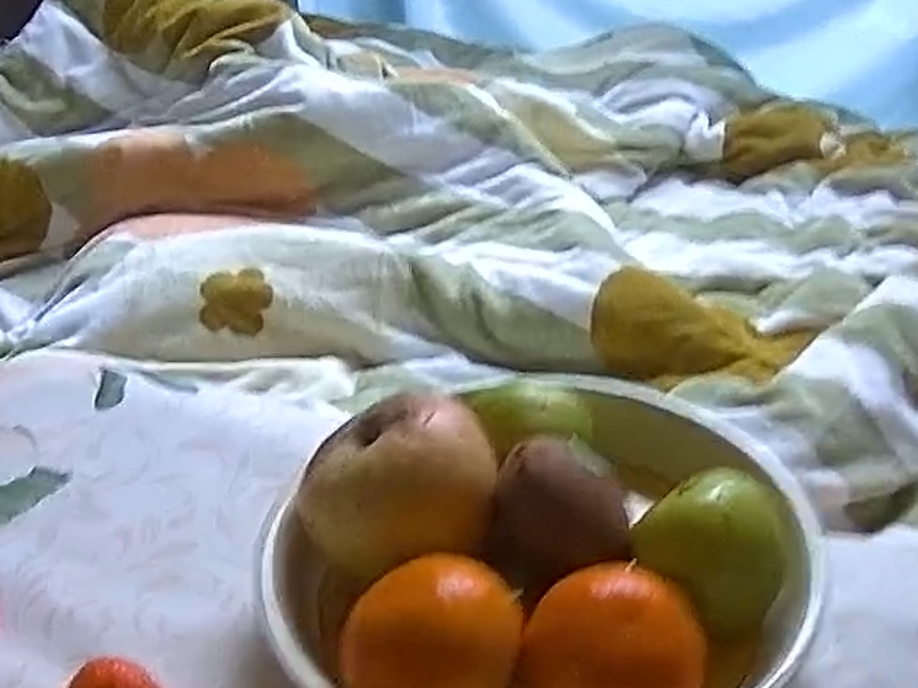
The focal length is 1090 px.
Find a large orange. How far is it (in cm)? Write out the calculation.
Pixel: (431, 632)
Edge pixels: (345, 621), (515, 663)
Size in pixels = √((515 − 345)² + (663 − 621)²) = 175 px
Physical size ≈ 5.2 cm
Depth = focal length × physical size ÷ size in pixels = 1090 × 5.2 ÷ 175 = 32.4 cm
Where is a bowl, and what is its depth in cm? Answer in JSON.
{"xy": [658, 441], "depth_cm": 42.6}
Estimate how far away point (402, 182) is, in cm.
96.9
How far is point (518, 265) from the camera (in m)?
0.849
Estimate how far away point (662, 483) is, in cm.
42.5
